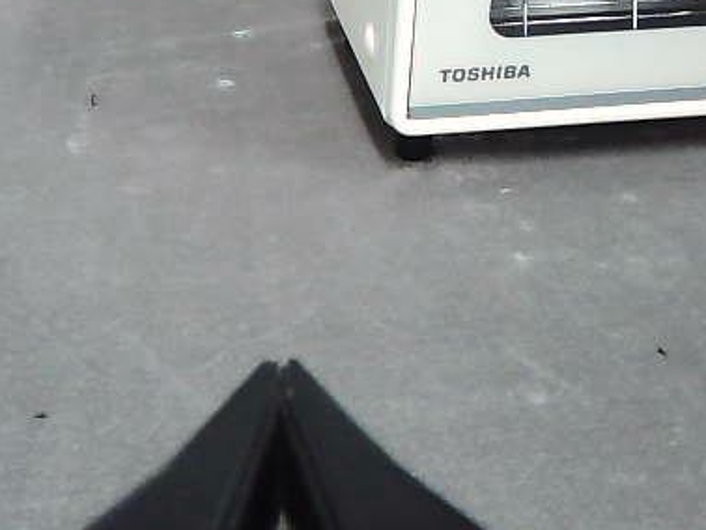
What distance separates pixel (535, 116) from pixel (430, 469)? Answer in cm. Approximately 19.5 cm.
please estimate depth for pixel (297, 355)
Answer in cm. Approximately 30.5 cm.
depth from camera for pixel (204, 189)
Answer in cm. Approximately 39.4 cm.
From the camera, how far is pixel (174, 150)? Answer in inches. Approximately 16.7 in.
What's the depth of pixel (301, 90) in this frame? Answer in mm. Approximately 481 mm.
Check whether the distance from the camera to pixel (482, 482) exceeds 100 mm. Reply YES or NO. YES.
